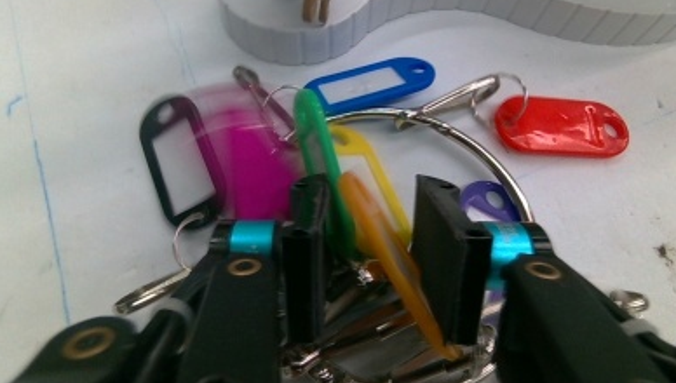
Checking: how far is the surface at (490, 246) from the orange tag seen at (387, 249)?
roughly 2.6 centimetres

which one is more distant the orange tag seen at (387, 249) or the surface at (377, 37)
the surface at (377, 37)

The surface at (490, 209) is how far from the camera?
roughly 12.0 centimetres

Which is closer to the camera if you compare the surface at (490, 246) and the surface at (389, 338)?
the surface at (490, 246)

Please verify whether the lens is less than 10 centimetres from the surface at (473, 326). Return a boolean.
true

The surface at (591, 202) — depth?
roughly 12.6 centimetres

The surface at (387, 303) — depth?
roughly 10.4 centimetres

